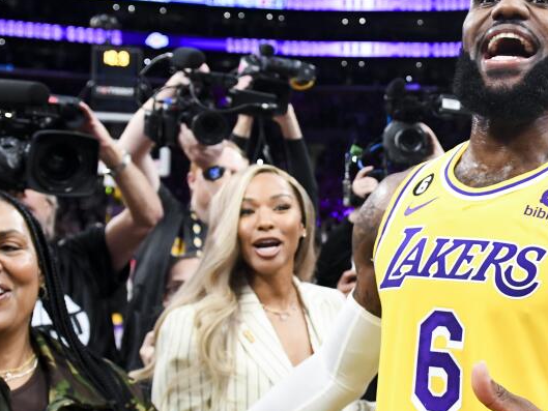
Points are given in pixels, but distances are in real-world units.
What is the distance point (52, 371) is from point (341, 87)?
3042cm

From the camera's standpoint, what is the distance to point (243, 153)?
431cm

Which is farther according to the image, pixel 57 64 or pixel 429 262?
pixel 57 64

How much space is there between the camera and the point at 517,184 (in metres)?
1.87

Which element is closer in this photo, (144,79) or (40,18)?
(144,79)

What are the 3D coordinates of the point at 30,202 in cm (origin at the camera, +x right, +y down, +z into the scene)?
(-92, -1, 387)

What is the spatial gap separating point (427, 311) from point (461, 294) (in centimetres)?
8

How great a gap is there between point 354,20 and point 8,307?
31.0 meters

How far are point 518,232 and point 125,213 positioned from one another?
194 cm

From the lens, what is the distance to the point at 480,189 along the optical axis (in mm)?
1923

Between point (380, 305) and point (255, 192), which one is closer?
point (380, 305)

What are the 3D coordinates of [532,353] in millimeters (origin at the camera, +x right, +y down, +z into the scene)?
(463, 265, 1705)

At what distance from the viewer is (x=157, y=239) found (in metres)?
4.40

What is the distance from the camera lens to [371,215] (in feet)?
7.47

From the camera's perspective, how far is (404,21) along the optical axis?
32194 mm

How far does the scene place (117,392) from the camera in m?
2.31

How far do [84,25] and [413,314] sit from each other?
2898 centimetres

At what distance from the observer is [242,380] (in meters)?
2.83

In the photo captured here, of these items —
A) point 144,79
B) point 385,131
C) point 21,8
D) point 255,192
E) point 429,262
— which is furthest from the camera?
point 21,8

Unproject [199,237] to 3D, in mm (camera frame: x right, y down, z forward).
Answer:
(-333, 148, 4516)

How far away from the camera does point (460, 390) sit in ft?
5.80

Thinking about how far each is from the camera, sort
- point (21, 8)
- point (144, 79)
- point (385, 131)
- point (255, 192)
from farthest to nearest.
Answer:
point (21, 8)
point (144, 79)
point (385, 131)
point (255, 192)

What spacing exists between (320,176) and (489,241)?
2802 cm
